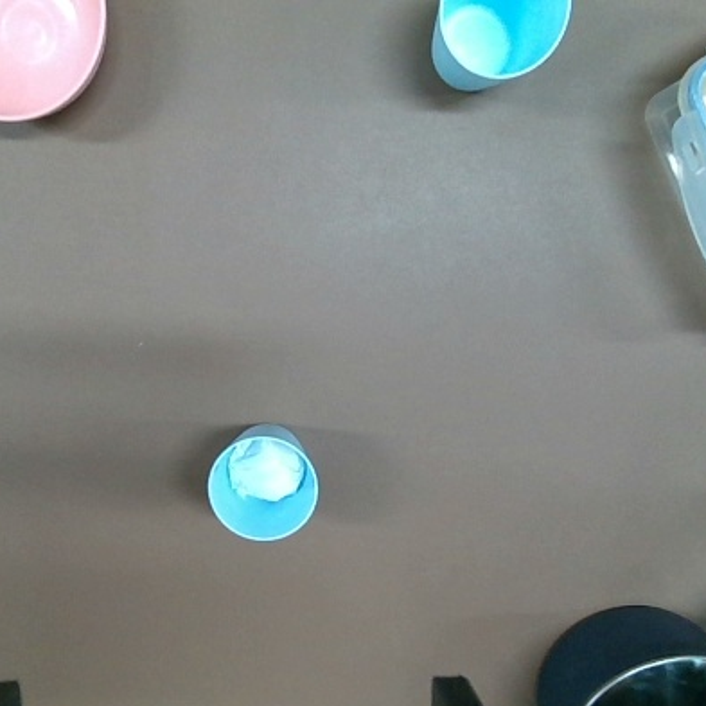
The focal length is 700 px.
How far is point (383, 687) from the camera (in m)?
0.613
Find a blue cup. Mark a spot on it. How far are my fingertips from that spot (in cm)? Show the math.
Where the fingertips would meet: pixel (229, 687), depth ≈ 16.4 cm
Blue cup: pixel (257, 520), depth ≈ 52.2 cm
Ahead = object depth − fingertip depth = 52.2 − 16.4 = 35.8 cm
Right of the fingertips ≈ -0.3 cm
Down from the fingertips ≈ 0.5 cm
Distance = √(ahead² + right² + down²) = √(35.8² + (-0.3)² + 0.5²) = 35.8 cm
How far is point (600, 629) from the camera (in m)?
0.569
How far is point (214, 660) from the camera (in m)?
0.610
